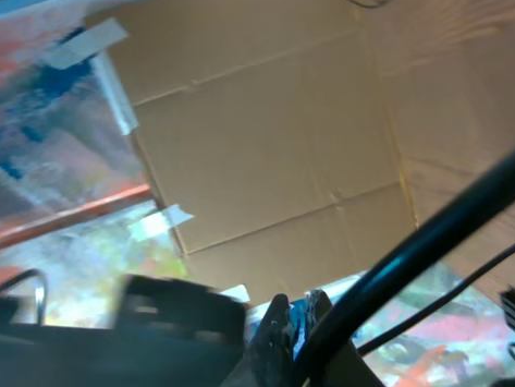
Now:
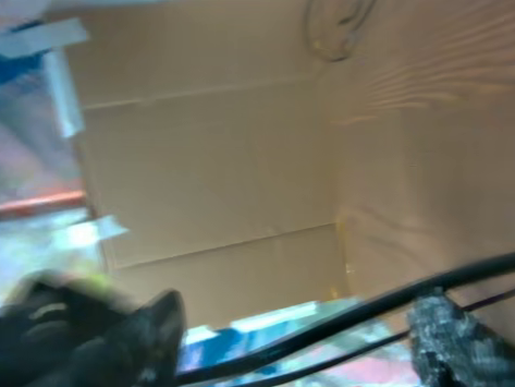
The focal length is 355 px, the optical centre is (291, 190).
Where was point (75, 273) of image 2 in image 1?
[156, 261]
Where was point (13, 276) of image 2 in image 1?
[103, 269]
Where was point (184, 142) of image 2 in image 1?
[233, 121]
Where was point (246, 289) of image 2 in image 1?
[315, 259]
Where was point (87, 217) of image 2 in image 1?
[156, 208]
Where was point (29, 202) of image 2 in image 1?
[104, 201]
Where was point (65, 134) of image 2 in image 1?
[123, 133]
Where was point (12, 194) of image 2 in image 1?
[88, 196]
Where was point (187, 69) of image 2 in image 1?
[224, 46]
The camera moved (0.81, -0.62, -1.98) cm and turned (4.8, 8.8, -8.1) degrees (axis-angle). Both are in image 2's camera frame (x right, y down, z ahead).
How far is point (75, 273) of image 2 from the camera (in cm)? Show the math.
In image 1: (156, 261)
Lens distortion: small
Without the rotation = (156, 261) rotated by (-4.8, -8.8, 8.1) degrees = (74, 273)
Parallax in x = 74 - 75 = -1 px, too small to triangulate
Estimated depth: about 84.0 cm
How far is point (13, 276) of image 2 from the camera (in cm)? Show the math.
In image 1: (103, 269)
Lens distortion: small
Without the rotation = (103, 269) rotated by (-4.8, -8.8, 8.1) degrees = (8, 276)
Parallax in x = 8 - 13 = -5 px, too small to triangulate
Estimated depth: about 81.7 cm
